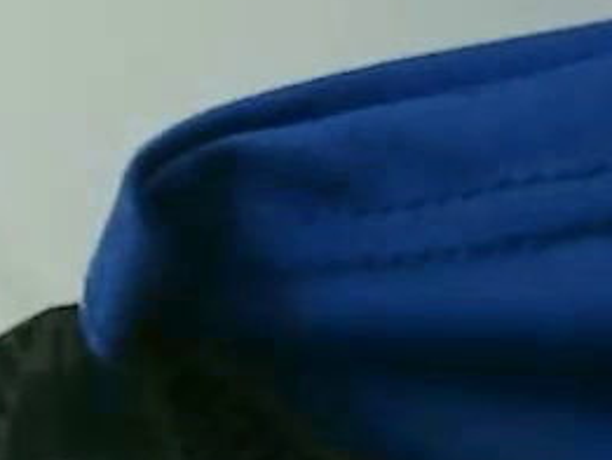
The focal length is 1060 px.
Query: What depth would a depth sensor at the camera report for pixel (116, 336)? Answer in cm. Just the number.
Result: 13.1
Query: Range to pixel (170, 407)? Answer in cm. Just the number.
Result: 11.6
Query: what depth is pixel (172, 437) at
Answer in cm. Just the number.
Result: 11.1
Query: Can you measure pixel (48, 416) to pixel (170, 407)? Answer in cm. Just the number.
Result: 1.4
